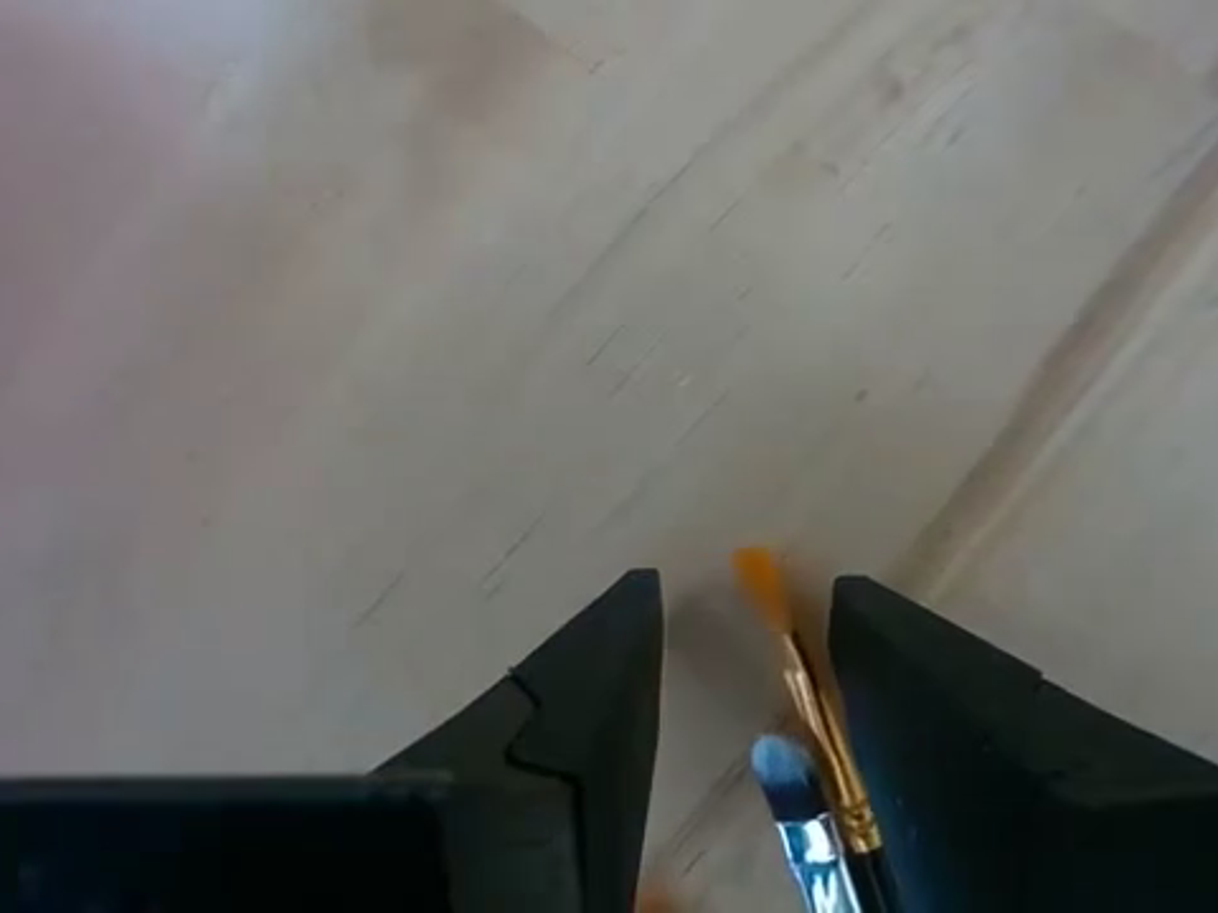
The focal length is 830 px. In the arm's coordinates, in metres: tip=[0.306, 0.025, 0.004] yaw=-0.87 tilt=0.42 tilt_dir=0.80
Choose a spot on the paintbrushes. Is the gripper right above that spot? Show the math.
Paintbrushes: at (787, 772)
Going straight down, the gripper lands at: (750, 607)
Offset right in the image ≈ 0.005 m
Offset up in the image ≈ -0.021 m
Image right, in the arm's axes = (cos(yaw), sin(yaw)) = (cos(-0.87), sin(-0.87)) = (0.645, -0.764)
Image up, in the arm's axes = (-sin(yaw), cos(yaw)) = (0.764, 0.645)
Move = offset right × image right + offset up × image up = 0.005 × (0.645, -0.764) + (-0.021) × (0.764, 0.645) = (-0.013, -0.017) m
Goal = tip + move = (0.306, 0.025) + (-0.013, -0.017) = (0.293, 0.008) m
Distance to move = √((-0.013)² + (-0.017)²) = 0.021 m
Lined up (within 0.02 m)? 0.021 ≥ 0.02, so no
